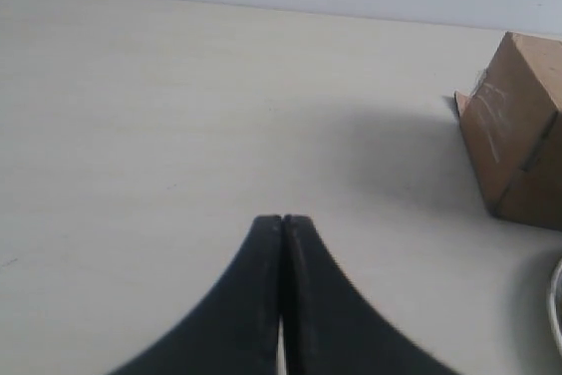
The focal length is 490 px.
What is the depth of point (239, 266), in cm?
9.0
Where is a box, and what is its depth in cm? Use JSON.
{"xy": [538, 138], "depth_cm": 34.9}
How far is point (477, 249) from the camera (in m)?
0.367
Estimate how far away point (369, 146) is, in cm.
45.3
